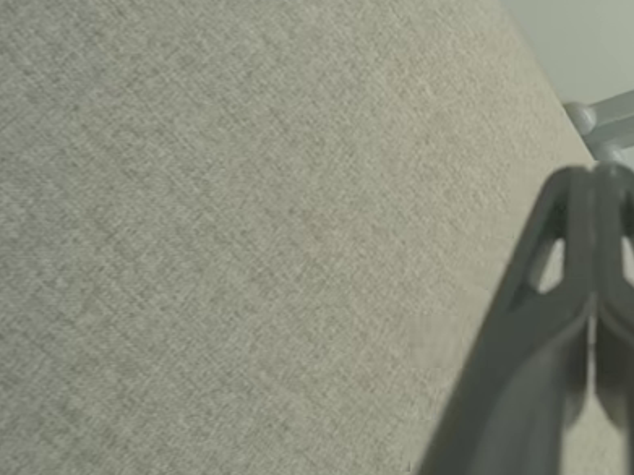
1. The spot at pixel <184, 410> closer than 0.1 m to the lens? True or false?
false
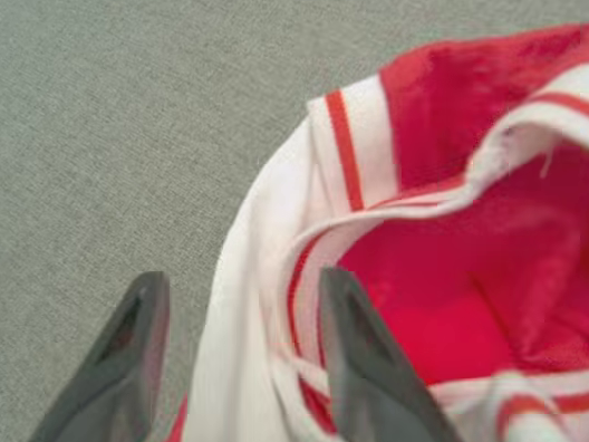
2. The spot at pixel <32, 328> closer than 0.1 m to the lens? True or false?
false
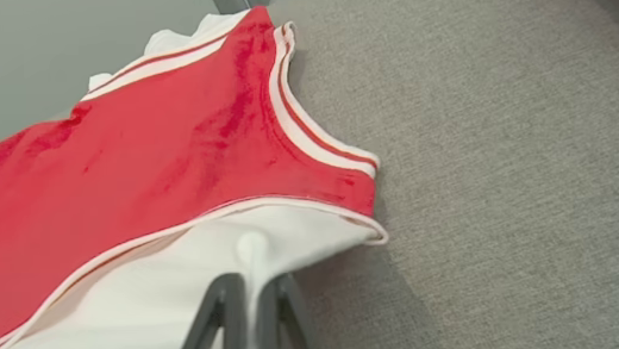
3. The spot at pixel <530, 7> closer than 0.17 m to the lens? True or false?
false
